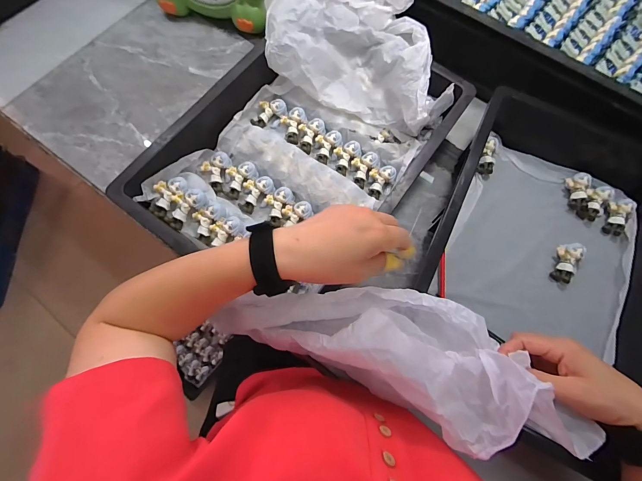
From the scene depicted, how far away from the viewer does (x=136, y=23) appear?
0.583 metres

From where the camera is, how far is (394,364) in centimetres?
26.8

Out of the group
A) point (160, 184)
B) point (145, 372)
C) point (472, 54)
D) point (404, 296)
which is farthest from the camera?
point (472, 54)

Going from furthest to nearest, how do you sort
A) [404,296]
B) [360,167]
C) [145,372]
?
[360,167]
[404,296]
[145,372]

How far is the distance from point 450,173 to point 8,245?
177.2 centimetres

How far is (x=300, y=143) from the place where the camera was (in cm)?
50.5

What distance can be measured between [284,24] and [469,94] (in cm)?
28.7

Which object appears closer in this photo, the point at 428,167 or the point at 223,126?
the point at 223,126

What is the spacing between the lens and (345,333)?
292 mm

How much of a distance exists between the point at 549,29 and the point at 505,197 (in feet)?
0.967

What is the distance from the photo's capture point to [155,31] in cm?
58.2

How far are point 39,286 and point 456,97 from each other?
1.828 meters

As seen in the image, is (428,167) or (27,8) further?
(27,8)

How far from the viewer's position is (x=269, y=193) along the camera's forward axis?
1.547 ft

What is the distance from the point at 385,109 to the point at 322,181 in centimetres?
15.9

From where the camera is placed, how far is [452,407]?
270 mm

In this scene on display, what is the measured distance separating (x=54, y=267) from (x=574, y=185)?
73.42 inches

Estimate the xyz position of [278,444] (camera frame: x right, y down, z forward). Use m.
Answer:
(-0.032, 0.152, 0.231)

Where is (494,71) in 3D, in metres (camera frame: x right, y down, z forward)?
(0.298, -0.291, 0.533)

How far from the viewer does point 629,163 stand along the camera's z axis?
46.3 cm

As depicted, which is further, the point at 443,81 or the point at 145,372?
the point at 443,81

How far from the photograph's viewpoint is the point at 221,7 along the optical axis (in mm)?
552

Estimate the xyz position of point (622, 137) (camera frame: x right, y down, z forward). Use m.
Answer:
(0.442, -0.151, 0.455)
